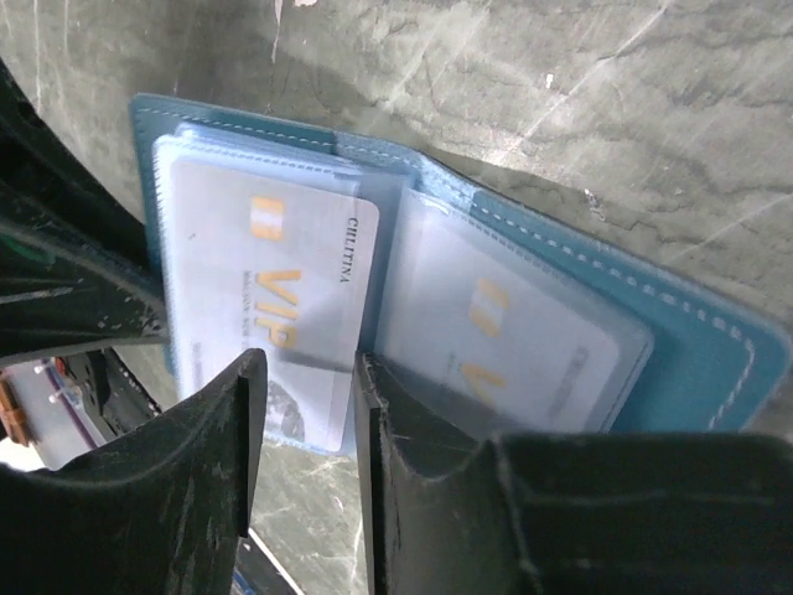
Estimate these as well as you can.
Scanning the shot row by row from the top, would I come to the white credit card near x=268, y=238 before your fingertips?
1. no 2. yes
2
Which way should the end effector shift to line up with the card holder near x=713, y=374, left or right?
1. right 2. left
1
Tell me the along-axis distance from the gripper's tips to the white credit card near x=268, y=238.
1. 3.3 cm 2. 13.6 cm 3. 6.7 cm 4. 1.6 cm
4
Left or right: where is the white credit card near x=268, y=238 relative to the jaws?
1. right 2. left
2
